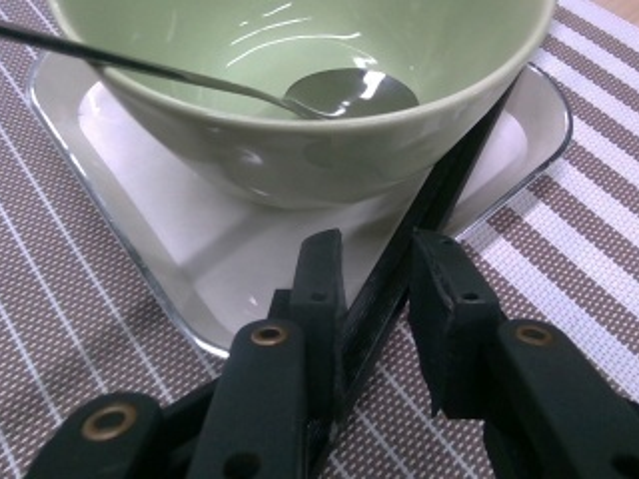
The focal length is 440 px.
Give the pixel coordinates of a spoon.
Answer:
[342, 92]

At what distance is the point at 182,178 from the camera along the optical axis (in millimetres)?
155

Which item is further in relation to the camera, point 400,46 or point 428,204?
point 400,46

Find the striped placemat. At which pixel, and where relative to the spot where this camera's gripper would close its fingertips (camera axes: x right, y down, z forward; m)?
(632, 230), offset (0.095, -0.011, 0.033)

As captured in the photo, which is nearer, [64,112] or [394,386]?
[394,386]

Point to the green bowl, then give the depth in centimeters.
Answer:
(312, 128), 7.8 centimeters

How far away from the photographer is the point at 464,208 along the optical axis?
5.86 inches

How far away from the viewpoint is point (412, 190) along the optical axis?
152mm

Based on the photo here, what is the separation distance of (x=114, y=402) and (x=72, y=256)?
0.097 metres

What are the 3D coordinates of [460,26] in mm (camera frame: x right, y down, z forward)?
(46, -69, 138)

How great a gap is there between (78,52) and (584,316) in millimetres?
148

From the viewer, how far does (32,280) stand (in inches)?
5.39

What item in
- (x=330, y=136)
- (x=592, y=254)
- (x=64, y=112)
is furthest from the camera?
(x=64, y=112)

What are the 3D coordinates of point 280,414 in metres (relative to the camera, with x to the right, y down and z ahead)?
(-0.005, 0.022, 0.054)

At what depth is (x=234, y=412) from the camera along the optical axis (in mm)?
55

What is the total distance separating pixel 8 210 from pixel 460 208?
15.3 centimetres

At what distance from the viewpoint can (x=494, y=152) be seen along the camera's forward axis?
0.160 metres

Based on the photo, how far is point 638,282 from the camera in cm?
13.7

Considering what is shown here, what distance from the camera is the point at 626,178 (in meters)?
0.157

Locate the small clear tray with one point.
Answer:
(200, 270)

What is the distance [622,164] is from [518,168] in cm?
4.3
